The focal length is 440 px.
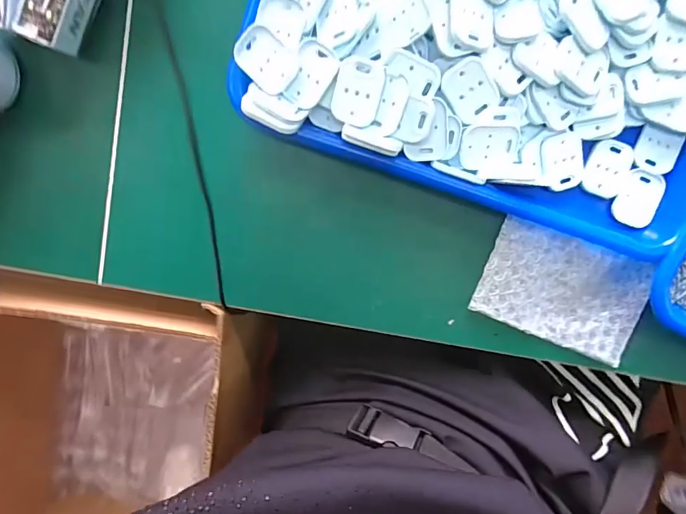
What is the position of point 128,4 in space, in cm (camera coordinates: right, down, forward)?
(-15.0, -17.6, 30.6)

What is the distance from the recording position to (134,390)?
2.318ft

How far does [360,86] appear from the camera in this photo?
0.913ft

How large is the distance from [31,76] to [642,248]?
1.488 ft

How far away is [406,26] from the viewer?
0.272 meters

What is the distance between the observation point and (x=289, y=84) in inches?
11.19

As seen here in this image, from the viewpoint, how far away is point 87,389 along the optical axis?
69.9cm

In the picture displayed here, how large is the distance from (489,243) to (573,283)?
7.2cm

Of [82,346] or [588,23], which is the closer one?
[588,23]

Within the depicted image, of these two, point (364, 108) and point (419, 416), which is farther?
point (419, 416)

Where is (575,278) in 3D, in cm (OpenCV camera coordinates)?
(17.6, 1.6, 33.2)

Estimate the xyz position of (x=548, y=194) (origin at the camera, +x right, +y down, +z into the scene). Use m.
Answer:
(0.148, -0.045, 0.316)

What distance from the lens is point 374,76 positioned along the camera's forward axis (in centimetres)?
27.7

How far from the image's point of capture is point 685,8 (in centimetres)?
28.0

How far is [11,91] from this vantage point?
0.303 m

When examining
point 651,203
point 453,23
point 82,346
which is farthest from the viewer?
point 82,346

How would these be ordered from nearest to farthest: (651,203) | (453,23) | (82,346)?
(453,23) → (651,203) → (82,346)

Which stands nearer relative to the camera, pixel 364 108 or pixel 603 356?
pixel 364 108

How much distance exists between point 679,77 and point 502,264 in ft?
0.552

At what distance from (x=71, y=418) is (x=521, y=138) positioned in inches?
30.55

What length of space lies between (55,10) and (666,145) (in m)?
0.418

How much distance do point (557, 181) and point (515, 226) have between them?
0.042 m

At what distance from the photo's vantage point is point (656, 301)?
307 millimetres
